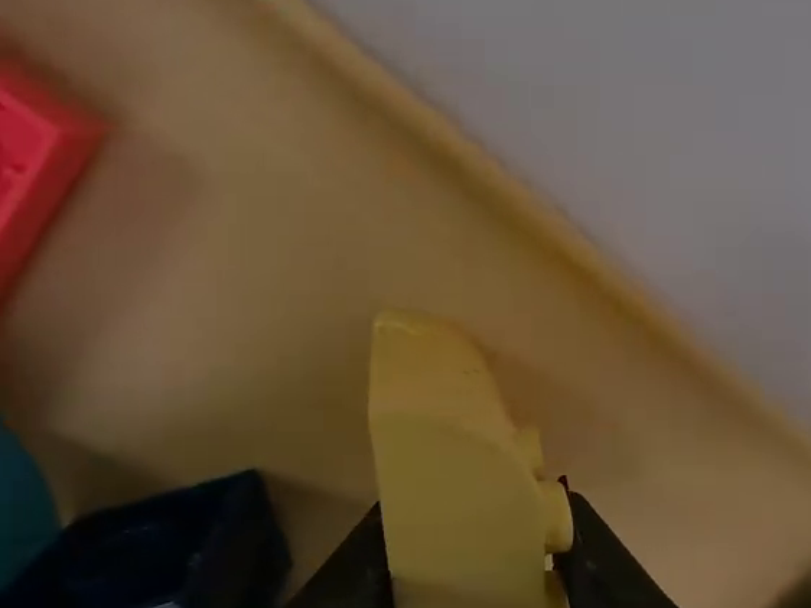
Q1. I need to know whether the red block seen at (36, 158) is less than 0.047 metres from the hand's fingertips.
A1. No.

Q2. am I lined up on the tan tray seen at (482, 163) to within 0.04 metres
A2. No.

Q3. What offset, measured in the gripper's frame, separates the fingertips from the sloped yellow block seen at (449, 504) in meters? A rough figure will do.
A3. Left 0.00 metres, up 0.02 metres and back 0.02 metres.

